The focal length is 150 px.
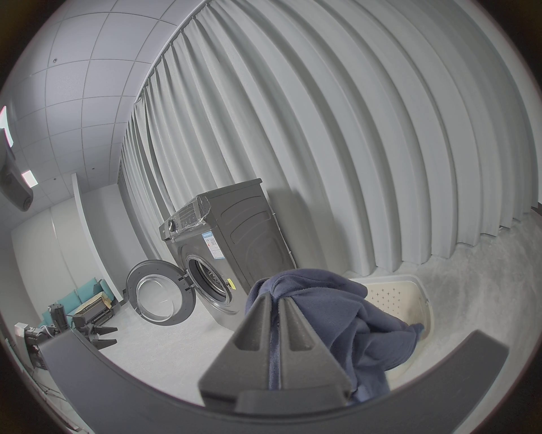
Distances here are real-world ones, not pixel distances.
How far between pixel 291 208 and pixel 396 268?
809 mm

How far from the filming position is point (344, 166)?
0.70m

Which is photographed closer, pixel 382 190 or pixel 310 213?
pixel 382 190

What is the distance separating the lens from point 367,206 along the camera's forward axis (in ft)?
2.49

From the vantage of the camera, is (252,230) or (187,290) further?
(187,290)

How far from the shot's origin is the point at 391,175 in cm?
64.9

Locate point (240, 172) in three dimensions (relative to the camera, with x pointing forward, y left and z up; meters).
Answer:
(1.008, 0.218, 0.315)

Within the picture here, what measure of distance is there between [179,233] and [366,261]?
106.4 cm

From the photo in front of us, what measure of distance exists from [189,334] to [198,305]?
390 millimetres

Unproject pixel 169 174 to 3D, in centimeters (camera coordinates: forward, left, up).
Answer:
(139.9, 113.2, 46.5)

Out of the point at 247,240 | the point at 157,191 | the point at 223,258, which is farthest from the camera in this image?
the point at 157,191

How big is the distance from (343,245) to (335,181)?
1.446 ft

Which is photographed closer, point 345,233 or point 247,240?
point 247,240

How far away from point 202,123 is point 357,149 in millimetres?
1166

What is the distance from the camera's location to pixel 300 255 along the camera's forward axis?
101.7 cm

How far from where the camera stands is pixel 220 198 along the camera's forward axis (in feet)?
1.76

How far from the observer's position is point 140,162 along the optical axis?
4.751ft

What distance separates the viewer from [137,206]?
6.694 feet

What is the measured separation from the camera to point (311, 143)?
786mm

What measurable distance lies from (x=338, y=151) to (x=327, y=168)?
0.11 m

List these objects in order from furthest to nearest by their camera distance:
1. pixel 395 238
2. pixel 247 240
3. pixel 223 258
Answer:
pixel 395 238
pixel 247 240
pixel 223 258

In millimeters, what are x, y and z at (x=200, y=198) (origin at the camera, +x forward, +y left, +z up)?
(467, 243, 61)

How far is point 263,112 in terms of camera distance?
30.90 inches
